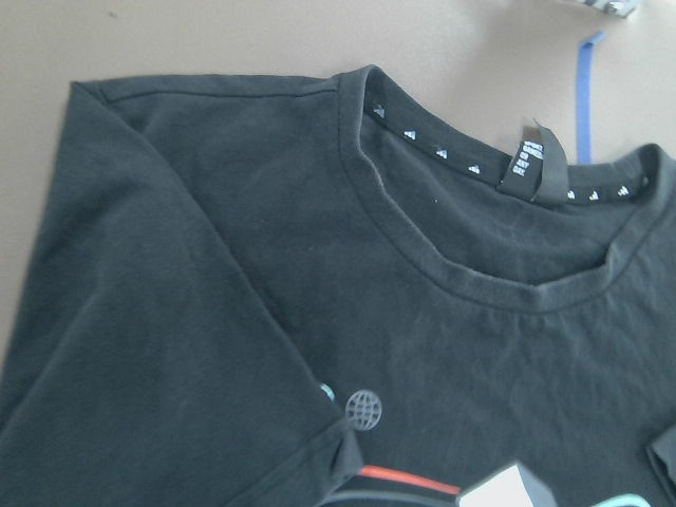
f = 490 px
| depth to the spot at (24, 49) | 24.2 cm |
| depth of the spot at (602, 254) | 28.4 cm |
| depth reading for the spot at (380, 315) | 24.8 cm |
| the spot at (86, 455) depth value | 20.1 cm |
